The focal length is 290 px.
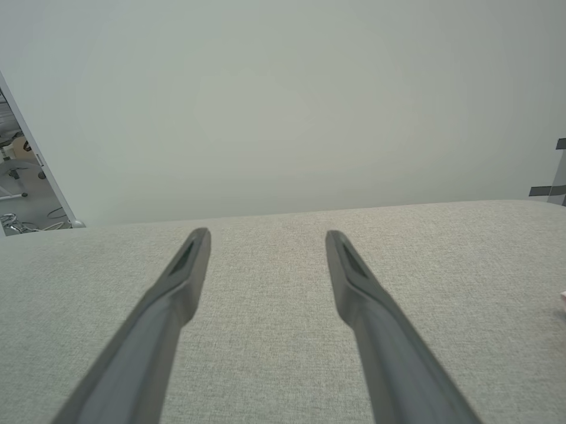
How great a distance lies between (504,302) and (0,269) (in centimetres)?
63.9

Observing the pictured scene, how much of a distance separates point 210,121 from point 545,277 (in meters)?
0.581

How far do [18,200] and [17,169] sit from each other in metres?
0.661

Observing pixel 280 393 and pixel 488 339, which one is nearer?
pixel 280 393

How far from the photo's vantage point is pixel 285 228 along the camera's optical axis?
16.25 inches

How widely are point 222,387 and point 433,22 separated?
0.588 meters

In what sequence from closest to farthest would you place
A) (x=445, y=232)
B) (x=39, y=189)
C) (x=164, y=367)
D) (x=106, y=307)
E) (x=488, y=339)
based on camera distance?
(x=164, y=367) < (x=488, y=339) < (x=106, y=307) < (x=445, y=232) < (x=39, y=189)

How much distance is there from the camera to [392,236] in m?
0.367

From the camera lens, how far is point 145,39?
546 millimetres

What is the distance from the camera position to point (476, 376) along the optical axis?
207 mm

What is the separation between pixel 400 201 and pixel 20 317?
2.176 feet

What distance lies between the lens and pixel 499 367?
211 mm

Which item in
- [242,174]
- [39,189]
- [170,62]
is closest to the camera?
[170,62]

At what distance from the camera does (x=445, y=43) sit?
1.609ft

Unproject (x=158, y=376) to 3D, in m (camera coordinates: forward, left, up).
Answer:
(0.063, 0.028, -0.037)

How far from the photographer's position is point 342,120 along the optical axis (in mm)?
575

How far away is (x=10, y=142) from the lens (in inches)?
87.45

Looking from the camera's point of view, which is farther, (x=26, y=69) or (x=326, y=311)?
(x=26, y=69)

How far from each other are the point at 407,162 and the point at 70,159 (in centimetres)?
82.8

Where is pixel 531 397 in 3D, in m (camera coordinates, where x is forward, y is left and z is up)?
(0.192, -0.161, -0.120)

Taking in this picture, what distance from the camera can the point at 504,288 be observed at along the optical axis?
0.276 m

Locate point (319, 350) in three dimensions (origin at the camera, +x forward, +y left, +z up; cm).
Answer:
(23.3, -2.9, -11.1)
